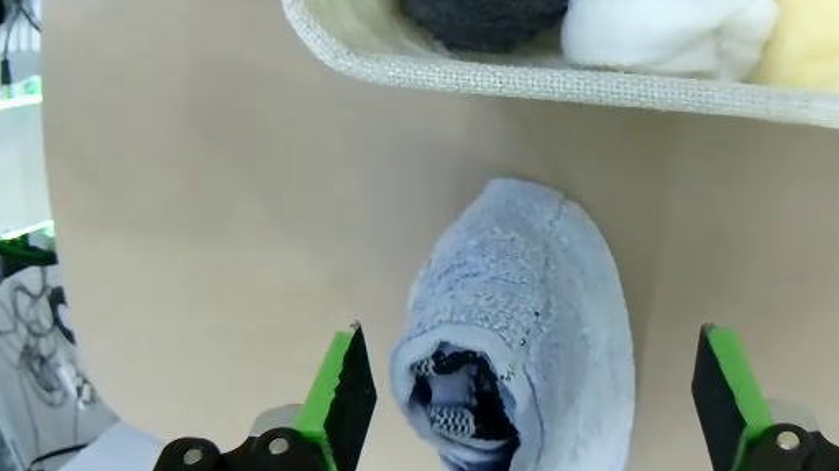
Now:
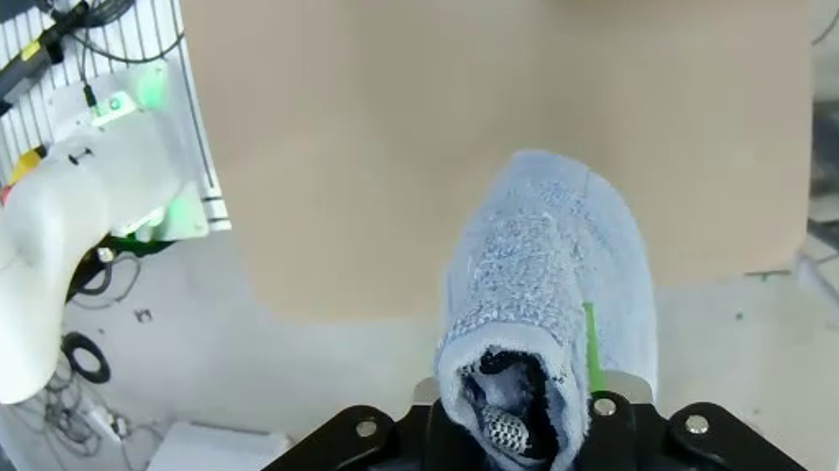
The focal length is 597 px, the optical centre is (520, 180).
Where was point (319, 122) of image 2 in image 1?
[144, 192]
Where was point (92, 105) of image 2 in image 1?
[6, 84]
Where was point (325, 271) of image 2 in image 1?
[146, 379]
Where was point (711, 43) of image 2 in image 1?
[764, 231]
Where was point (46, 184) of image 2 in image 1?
out of view
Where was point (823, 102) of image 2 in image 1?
out of view
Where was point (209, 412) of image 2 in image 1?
hidden
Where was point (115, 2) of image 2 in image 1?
out of view
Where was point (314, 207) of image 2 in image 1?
[135, 299]
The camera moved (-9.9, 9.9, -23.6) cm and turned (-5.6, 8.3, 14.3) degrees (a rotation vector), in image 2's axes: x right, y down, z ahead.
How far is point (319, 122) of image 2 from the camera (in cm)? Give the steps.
Match in image 1: (144, 192)
Lens distortion: too large to triangulate
Depth: about 53.8 cm
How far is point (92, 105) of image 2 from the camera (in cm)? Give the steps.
Match in image 1: (6, 84)
Lens distortion: too large to triangulate
Depth: about 60.8 cm
